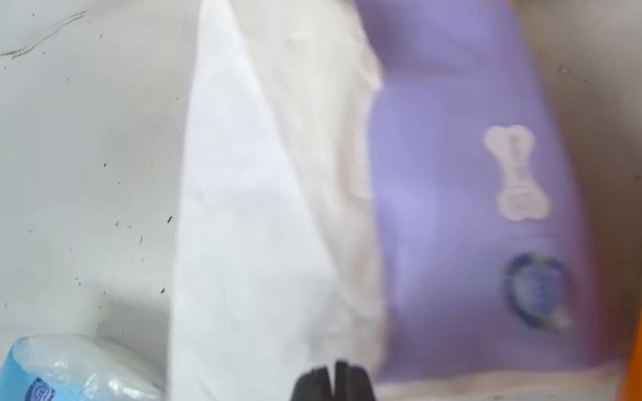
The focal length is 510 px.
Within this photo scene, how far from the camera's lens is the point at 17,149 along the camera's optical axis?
0.376 meters

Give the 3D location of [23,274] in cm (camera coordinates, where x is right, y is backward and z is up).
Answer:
(-18.2, -32.9, -3.9)

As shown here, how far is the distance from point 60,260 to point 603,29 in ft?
0.986

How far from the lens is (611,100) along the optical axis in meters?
0.162

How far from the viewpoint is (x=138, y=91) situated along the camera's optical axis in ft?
1.025

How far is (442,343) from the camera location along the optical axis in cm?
11.7

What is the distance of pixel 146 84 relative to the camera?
0.310 m

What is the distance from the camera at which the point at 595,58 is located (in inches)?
6.60

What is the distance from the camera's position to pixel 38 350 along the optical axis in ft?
0.775

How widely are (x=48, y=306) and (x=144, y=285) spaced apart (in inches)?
3.10

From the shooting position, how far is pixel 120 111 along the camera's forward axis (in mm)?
317

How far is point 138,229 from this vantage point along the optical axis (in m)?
0.279

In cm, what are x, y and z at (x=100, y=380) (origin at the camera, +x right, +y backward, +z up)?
(-8.3, -20.7, -6.1)

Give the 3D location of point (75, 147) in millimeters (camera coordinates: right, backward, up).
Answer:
(-159, -334, 35)
